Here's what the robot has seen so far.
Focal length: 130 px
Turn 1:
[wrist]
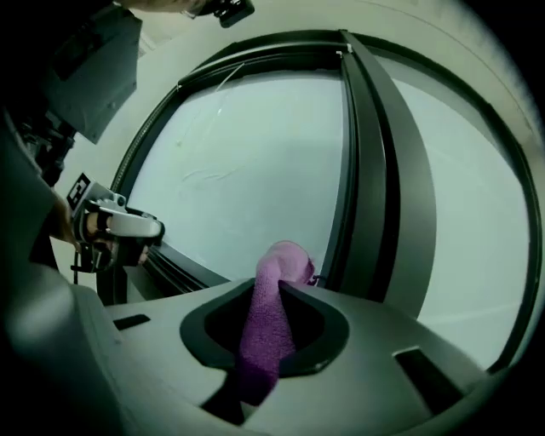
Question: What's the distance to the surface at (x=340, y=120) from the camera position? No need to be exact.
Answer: About 23 centimeters.

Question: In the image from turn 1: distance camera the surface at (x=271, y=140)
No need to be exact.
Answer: About 27 centimeters.

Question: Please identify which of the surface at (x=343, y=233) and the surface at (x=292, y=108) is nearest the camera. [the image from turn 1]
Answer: The surface at (x=343, y=233).

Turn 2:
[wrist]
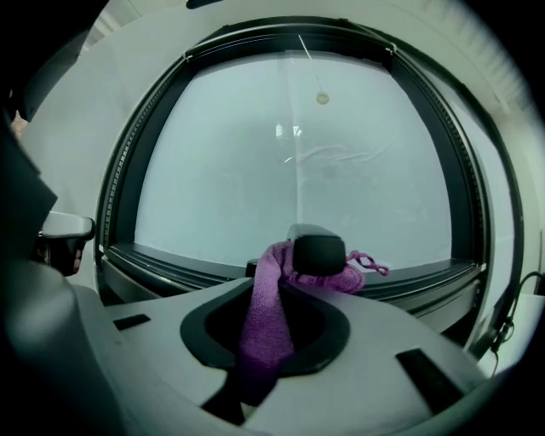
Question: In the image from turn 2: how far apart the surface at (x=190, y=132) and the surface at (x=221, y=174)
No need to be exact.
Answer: About 18 centimeters.

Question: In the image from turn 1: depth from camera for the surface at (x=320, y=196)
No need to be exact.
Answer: About 21 centimeters.

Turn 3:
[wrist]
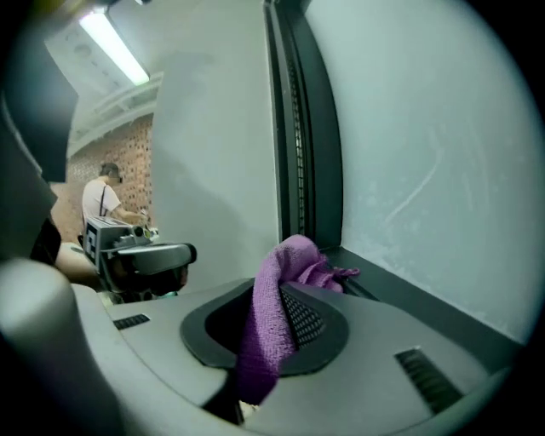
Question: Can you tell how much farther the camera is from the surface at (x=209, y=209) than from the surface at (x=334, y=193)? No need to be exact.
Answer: About 5 centimeters.

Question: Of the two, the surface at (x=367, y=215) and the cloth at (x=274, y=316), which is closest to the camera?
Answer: The cloth at (x=274, y=316).

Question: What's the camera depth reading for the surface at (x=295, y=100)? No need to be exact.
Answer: About 16 centimeters.

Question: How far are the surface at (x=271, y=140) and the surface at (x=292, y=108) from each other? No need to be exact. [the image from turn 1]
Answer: About 12 centimeters.

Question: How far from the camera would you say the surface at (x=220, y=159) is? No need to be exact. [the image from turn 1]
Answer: About 29 centimeters.

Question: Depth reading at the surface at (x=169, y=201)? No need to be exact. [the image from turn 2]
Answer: About 23 centimeters.

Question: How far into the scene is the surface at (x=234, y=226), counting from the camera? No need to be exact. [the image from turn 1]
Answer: About 24 centimeters.

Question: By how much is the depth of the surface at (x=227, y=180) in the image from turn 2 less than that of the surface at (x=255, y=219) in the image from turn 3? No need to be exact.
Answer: 5 centimeters.

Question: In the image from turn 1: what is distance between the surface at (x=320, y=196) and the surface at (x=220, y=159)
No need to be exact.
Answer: About 25 centimeters.

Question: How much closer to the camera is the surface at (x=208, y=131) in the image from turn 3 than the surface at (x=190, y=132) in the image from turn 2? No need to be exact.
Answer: 4 centimeters.

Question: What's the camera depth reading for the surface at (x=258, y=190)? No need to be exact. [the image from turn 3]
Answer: About 26 centimeters.

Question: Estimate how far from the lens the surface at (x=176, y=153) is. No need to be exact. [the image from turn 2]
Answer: About 25 centimeters.

